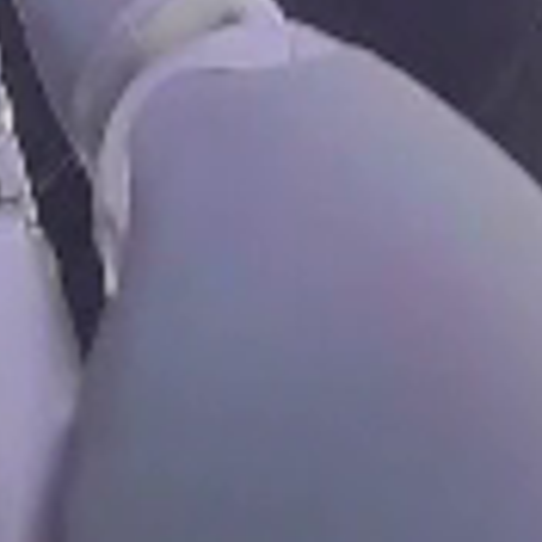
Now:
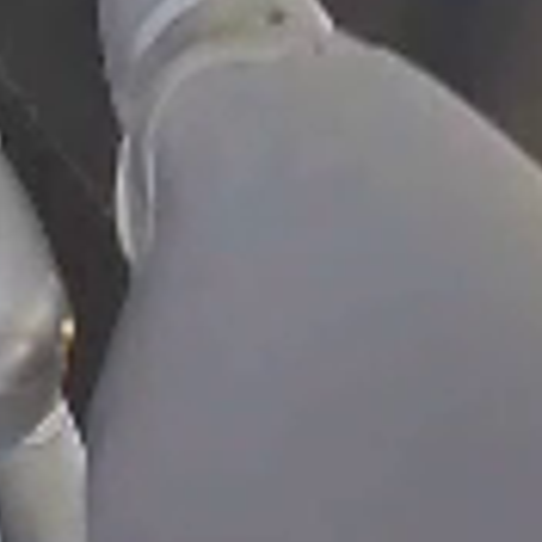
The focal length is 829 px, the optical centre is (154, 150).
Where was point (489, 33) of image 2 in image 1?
out of view
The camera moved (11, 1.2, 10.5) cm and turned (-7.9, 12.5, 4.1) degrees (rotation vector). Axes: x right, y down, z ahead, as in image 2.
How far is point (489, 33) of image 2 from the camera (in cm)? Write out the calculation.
In image 1: out of view, so can't triangulate
Depth: about 115.6 cm
